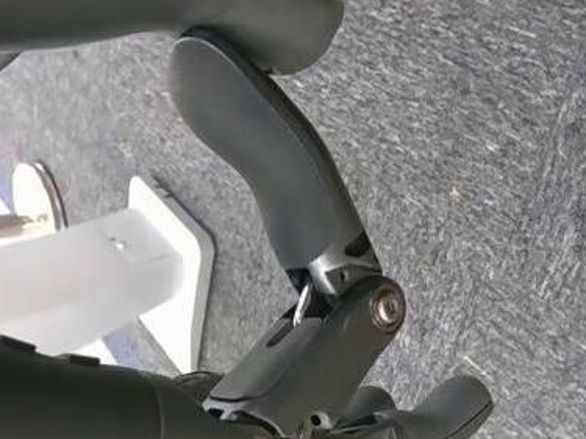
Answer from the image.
- Compute the depth of point (116, 302) in camera coordinates. [m] Leave out the unit.
= 1.21
- How far does point (205, 249) lie from the point of view of this shot? [m] Leave out the unit.
= 1.21
- Which one is closer up, point (549, 419) or point (147, 197)?
= point (549, 419)
- Determine the distance from point (549, 419) to point (147, 197). [m] Leave out the unit.
= 0.87
